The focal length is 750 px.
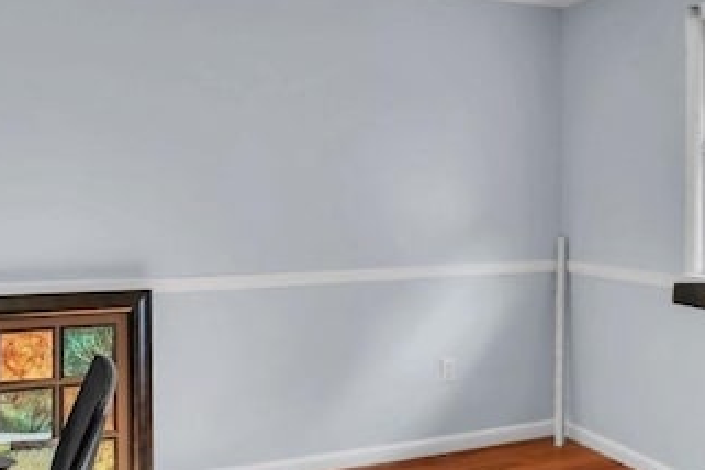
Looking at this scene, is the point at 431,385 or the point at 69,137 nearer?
the point at 69,137

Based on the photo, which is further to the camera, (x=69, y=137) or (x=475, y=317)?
(x=475, y=317)

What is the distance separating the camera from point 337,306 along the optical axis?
3.58m

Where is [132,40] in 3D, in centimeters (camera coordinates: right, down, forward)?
(-92, -82, 318)

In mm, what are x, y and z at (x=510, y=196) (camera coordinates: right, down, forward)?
(834, -203, 3879)

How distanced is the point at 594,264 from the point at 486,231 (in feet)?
1.87

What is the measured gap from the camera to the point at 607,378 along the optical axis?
3.71 meters

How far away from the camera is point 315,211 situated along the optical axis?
11.5 feet

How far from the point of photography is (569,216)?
392cm

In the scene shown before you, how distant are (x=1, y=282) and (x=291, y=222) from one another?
1.21 m

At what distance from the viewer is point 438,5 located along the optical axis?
3689 mm

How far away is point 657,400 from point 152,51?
8.98 ft

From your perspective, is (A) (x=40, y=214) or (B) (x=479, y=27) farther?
(B) (x=479, y=27)

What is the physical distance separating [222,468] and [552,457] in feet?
5.28

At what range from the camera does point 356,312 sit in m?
3.62

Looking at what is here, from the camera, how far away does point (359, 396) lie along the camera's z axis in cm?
363

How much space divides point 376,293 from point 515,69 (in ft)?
4.54

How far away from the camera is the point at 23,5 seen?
3.04 metres

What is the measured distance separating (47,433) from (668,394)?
264 centimetres

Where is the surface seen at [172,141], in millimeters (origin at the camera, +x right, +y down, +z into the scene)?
(-772, -405, 3260)

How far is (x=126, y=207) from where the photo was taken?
3210 millimetres
